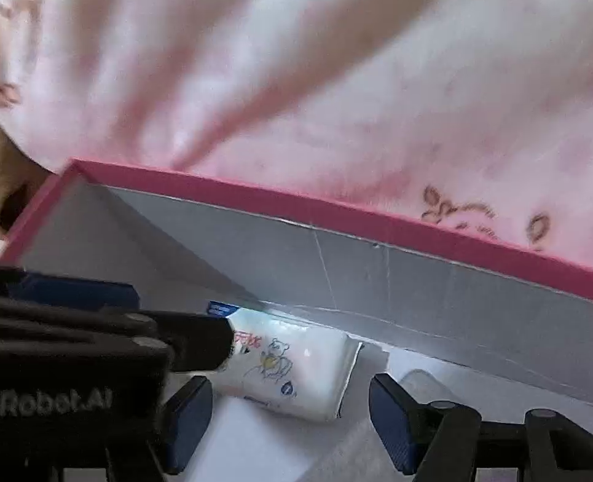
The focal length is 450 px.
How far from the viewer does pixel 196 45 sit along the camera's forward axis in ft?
0.555

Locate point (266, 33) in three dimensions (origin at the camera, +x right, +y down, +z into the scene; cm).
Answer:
(-1.1, -7.6, 15.5)

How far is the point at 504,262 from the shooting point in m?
0.107

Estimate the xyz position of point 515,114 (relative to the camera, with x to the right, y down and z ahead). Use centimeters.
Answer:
(7.1, -4.2, 13.2)

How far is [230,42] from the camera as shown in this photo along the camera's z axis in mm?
163

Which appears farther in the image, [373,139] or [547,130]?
[373,139]

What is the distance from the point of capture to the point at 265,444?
0.174 meters

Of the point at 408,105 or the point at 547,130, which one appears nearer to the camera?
the point at 547,130

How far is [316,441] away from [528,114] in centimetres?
14.6

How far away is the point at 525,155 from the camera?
0.137 metres

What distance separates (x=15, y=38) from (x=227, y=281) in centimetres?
17.6

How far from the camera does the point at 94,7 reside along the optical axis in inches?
6.65

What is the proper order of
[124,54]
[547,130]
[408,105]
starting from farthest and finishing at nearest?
1. [124,54]
2. [408,105]
3. [547,130]

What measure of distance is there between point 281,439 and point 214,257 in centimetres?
8.0

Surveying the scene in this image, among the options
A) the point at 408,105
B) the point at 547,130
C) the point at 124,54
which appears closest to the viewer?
the point at 547,130

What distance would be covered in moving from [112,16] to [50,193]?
8.2 centimetres

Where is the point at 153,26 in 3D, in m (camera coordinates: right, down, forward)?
(-0.059, -0.091, 0.169)

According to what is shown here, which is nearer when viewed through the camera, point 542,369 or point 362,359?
point 542,369

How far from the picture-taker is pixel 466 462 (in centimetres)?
6.8

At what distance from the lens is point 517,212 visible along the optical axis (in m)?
0.144

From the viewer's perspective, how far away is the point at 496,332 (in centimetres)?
13.7

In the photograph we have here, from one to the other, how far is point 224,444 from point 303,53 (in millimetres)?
158

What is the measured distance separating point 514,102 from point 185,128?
0.442 ft
